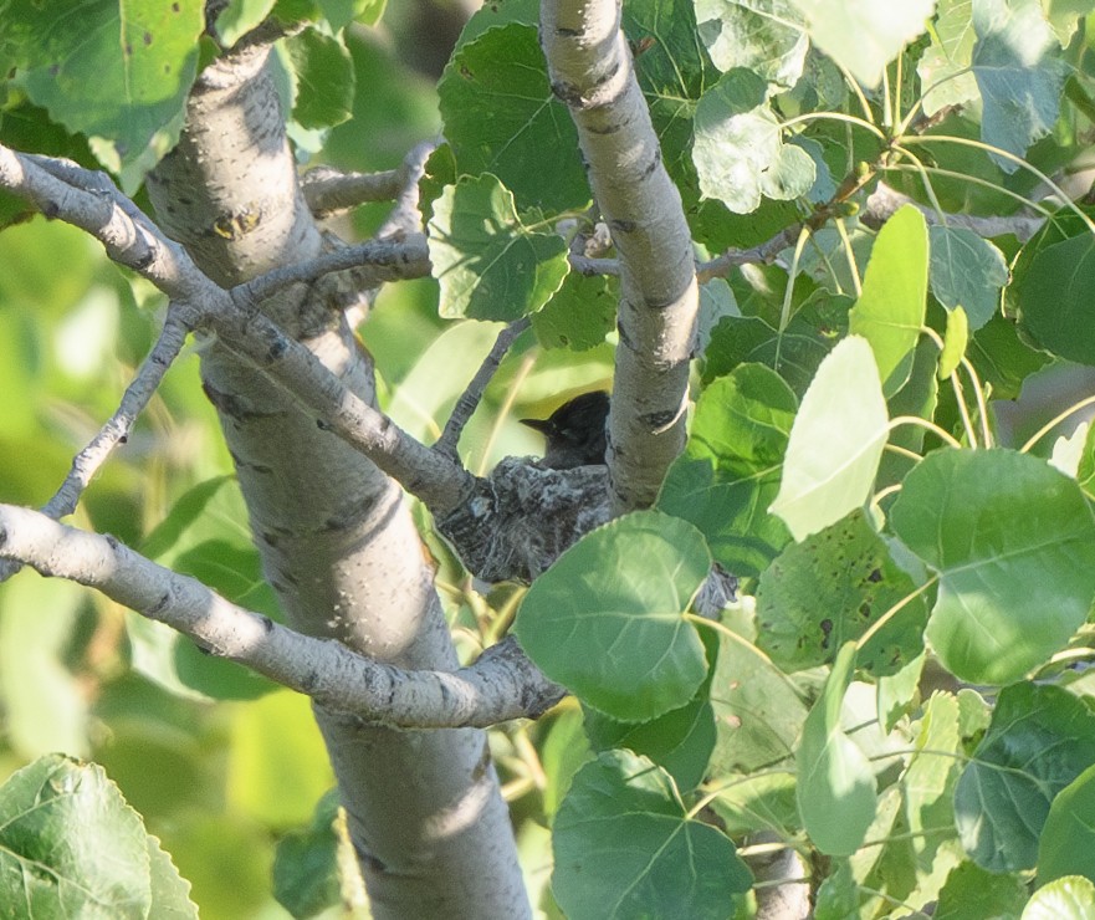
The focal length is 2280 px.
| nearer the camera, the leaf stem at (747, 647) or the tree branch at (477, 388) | leaf stem |
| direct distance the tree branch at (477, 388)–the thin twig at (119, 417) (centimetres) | 23.1 |
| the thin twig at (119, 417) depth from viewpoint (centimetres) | 86.3 |
